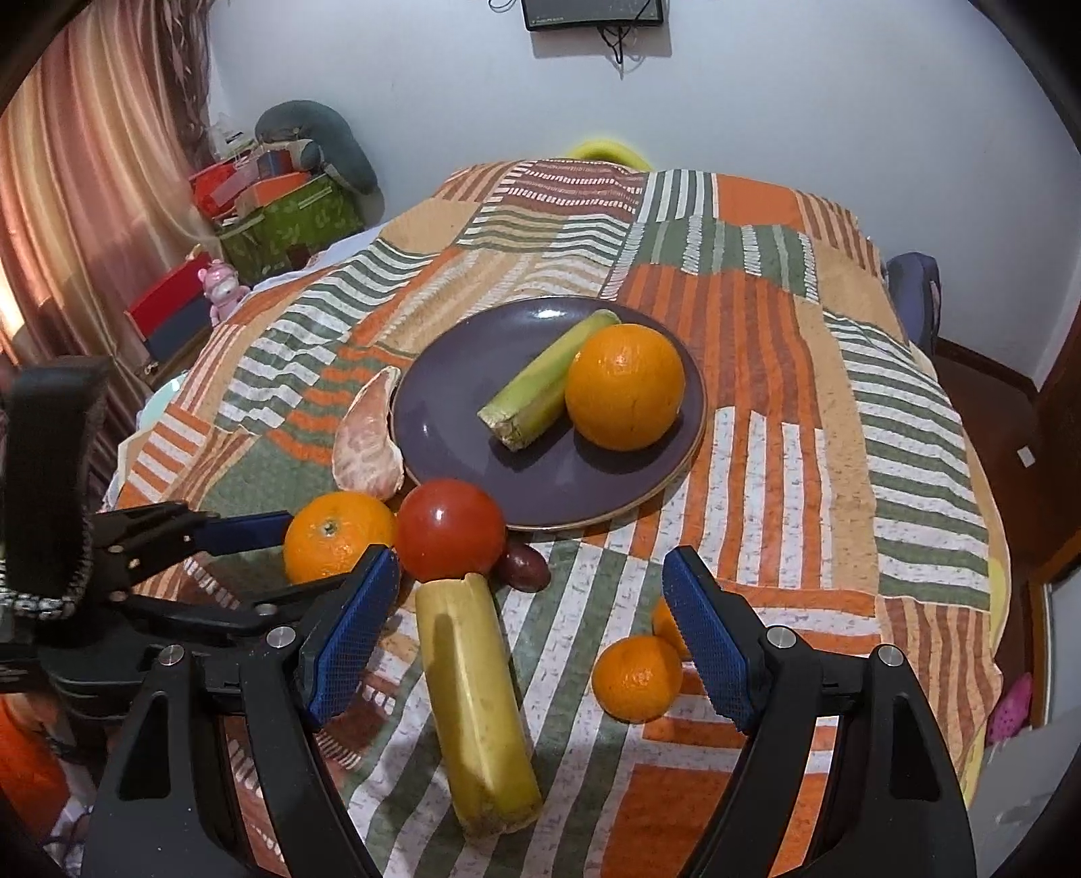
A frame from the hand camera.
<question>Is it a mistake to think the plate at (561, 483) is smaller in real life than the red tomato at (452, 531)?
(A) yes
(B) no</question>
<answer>A</answer>
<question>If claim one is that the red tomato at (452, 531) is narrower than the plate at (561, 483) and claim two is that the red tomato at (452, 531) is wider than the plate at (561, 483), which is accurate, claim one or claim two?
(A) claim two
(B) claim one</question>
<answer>B</answer>
